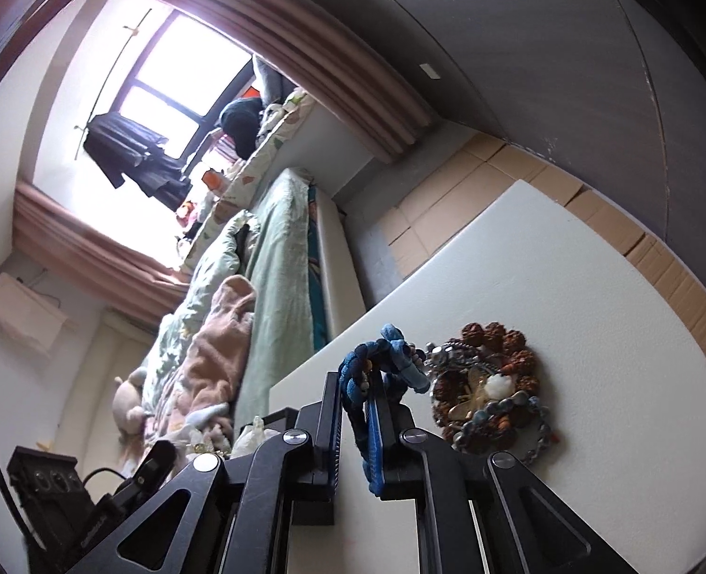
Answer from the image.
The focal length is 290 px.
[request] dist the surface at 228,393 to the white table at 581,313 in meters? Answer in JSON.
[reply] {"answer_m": 0.546}
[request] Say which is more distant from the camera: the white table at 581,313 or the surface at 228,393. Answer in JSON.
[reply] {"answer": "surface at 228,393"}
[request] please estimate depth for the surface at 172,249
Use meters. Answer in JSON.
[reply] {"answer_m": 2.048}
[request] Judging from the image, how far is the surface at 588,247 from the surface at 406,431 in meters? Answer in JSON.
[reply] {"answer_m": 0.199}
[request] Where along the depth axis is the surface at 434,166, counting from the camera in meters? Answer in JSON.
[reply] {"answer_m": 1.247}
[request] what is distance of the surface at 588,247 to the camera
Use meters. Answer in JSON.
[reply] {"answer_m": 0.164}
